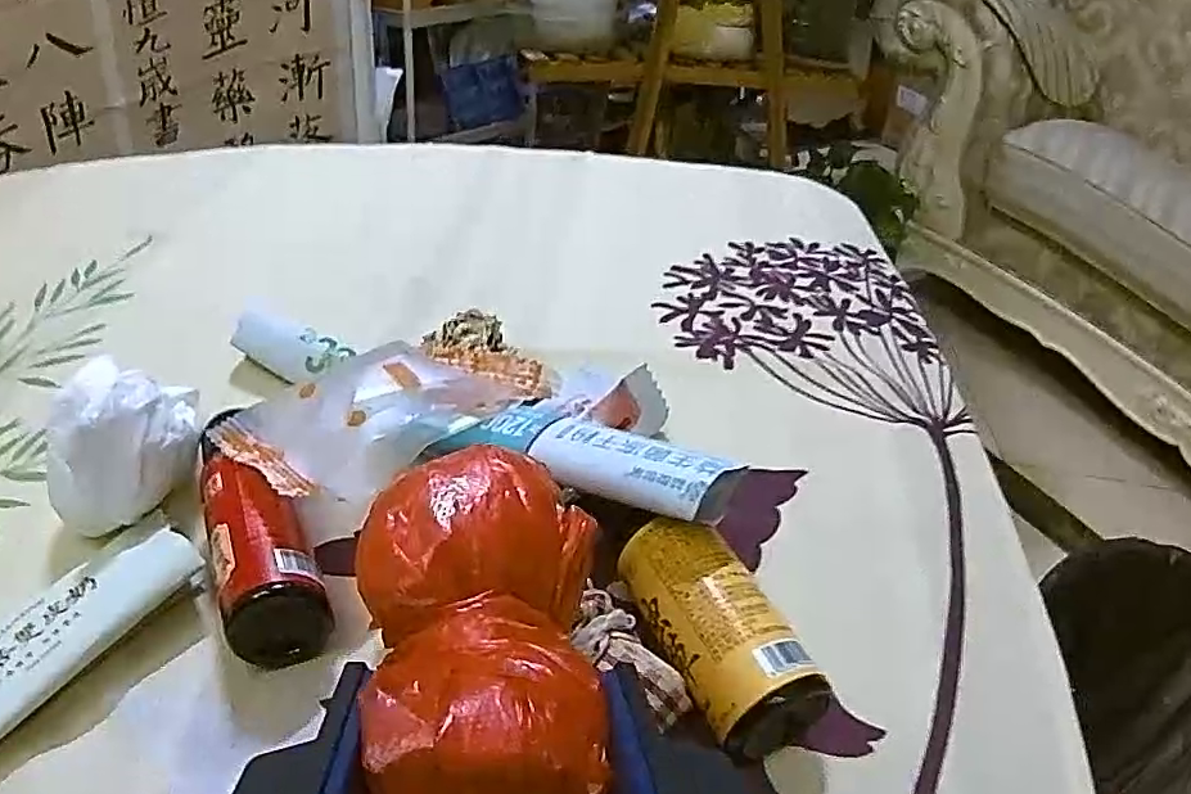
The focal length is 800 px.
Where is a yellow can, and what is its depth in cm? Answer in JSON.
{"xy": [729, 635], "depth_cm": 14.4}
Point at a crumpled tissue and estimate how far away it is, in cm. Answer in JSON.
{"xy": [118, 442], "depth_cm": 17.5}
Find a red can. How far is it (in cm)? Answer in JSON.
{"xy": [260, 551], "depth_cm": 16.0}
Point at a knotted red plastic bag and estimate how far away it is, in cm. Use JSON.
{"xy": [485, 757], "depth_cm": 10.3}
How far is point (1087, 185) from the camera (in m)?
1.00
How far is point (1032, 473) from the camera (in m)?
1.12
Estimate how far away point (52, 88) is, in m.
0.75
